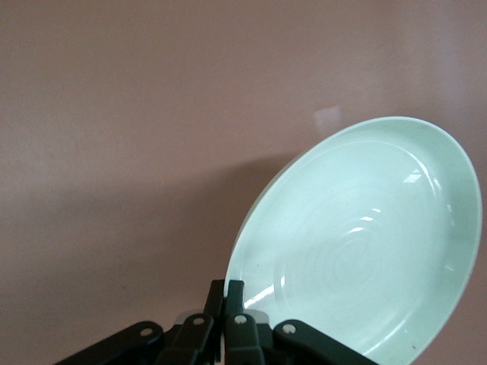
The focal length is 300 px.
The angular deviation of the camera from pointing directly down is 8°.
